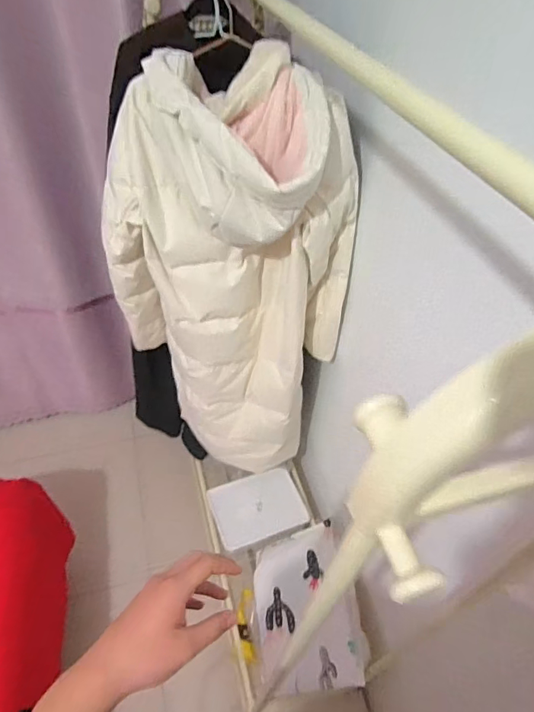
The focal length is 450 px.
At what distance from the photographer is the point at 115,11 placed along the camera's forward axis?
1119 millimetres

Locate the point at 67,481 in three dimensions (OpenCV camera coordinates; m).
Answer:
(-0.788, 0.496, 1.728)

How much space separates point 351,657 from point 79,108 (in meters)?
1.652

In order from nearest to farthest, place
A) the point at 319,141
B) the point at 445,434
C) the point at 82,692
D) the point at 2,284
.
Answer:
the point at 445,434
the point at 82,692
the point at 319,141
the point at 2,284

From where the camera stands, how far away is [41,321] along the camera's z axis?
1.692 metres

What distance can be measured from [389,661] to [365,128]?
1.237m

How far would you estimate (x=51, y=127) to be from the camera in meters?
1.282

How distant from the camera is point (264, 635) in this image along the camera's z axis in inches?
48.36

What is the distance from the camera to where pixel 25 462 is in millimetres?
1970

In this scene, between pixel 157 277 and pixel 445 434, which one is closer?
pixel 445 434

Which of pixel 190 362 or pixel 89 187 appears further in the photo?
pixel 89 187

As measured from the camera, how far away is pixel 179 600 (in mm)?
421

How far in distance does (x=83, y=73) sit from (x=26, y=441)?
58.92 inches

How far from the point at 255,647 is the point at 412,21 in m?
1.529

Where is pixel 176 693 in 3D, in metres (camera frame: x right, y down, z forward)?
(-0.277, 1.037, 1.311)

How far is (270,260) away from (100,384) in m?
1.223

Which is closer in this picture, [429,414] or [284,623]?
[429,414]

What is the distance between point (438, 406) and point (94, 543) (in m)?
1.786

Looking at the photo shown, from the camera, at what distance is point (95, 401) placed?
2.035 meters

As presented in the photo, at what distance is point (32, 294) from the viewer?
1.603m

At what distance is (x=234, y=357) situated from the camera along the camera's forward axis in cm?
115.1

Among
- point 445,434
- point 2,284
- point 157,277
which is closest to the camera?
point 445,434

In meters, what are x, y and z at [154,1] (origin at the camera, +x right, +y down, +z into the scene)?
(-0.232, -0.729, 0.956)
